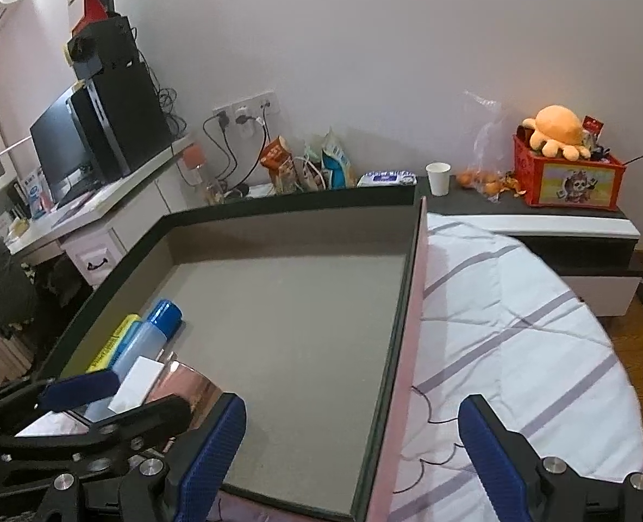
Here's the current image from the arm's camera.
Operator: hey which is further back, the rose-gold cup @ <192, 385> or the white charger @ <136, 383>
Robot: The white charger, I'd say.
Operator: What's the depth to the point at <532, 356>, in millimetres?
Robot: The camera is 168 millimetres from the point at <532, 356>.
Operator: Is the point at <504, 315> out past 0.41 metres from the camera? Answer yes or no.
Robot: no
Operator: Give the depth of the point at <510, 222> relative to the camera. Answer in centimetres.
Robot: Approximately 79.4 centimetres.
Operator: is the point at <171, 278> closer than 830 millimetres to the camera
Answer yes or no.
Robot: yes
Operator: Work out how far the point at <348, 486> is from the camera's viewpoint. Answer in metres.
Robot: Roughly 0.139 metres.
